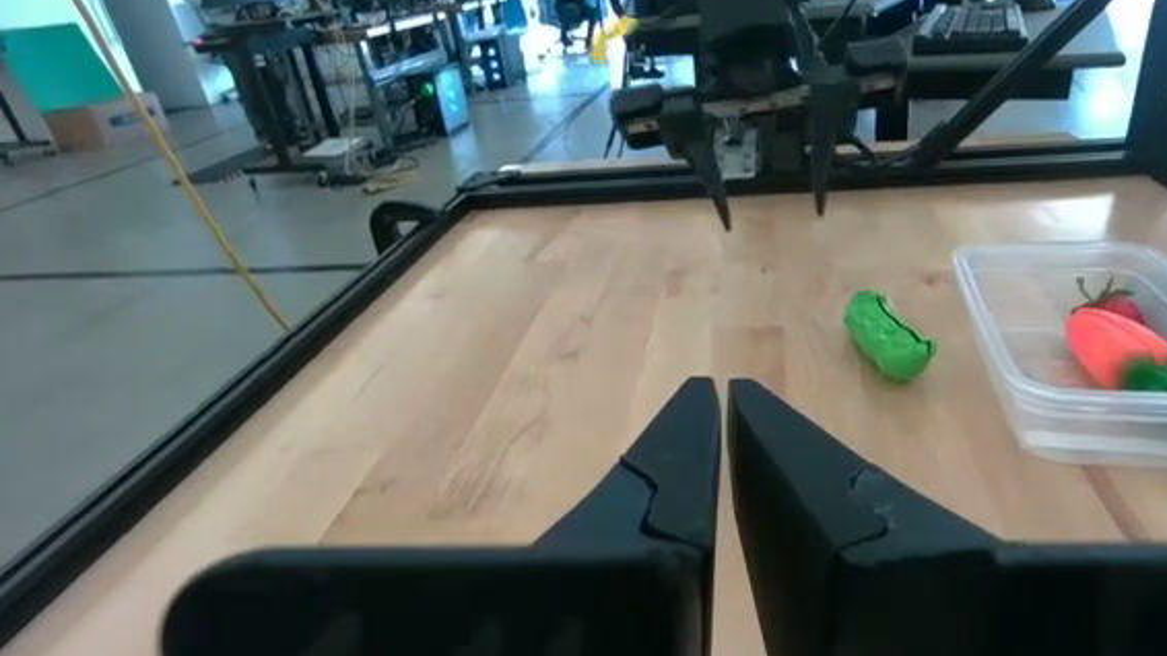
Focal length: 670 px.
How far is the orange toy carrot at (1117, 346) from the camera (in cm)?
34.4
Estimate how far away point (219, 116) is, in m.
5.283
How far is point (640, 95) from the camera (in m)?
0.418
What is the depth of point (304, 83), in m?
4.299
